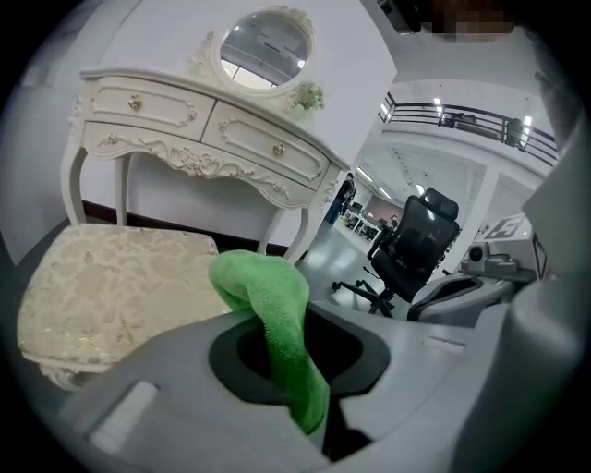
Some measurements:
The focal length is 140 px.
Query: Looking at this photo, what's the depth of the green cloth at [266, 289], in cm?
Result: 8.2 centimetres.
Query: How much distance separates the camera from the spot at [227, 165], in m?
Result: 0.348 metres.
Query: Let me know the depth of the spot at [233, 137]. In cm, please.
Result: 31.6 centimetres.
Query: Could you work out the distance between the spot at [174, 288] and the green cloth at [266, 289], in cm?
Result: 17.6 centimetres.
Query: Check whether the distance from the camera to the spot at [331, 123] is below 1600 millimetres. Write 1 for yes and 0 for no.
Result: 1
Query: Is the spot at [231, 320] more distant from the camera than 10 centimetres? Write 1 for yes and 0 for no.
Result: 0
